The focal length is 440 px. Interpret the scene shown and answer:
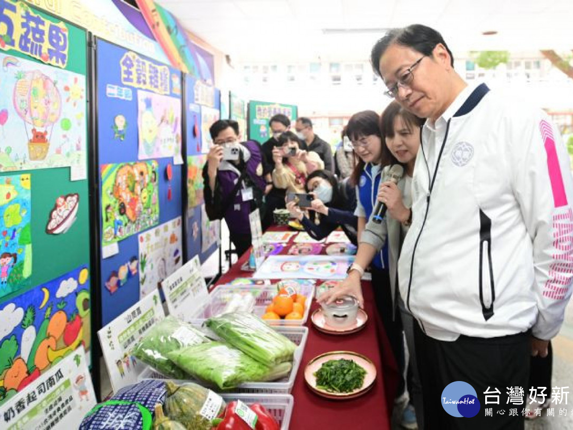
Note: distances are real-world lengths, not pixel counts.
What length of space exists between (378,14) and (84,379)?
537 cm

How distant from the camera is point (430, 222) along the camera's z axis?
1111 mm

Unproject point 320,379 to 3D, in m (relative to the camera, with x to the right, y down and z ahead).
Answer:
(0.09, 0.44, 1.17)

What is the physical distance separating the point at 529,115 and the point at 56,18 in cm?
207

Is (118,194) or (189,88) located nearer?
(118,194)

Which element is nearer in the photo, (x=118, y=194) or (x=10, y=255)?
(x=10, y=255)

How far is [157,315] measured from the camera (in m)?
1.44

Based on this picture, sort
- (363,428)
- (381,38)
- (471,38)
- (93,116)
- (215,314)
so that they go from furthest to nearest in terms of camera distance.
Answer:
(471,38)
(93,116)
(215,314)
(381,38)
(363,428)

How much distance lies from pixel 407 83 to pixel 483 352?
2.26 ft

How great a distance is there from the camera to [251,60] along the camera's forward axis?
849cm

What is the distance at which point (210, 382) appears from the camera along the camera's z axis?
105 centimetres

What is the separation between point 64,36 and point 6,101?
0.52 meters

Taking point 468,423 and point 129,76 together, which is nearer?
point 468,423

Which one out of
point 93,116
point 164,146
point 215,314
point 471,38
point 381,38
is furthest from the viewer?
point 471,38

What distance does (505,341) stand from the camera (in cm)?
106

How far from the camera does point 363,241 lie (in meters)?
1.80

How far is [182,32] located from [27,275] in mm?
4147

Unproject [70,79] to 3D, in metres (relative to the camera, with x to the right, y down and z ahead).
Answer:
(-1.09, -0.68, 2.21)

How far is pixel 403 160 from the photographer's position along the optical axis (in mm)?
1687

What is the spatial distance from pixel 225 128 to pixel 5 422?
262cm

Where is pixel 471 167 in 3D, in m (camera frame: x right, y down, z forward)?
(0.44, -0.11, 1.04)

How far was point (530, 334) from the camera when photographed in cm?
112

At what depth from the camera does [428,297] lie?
3.63 ft
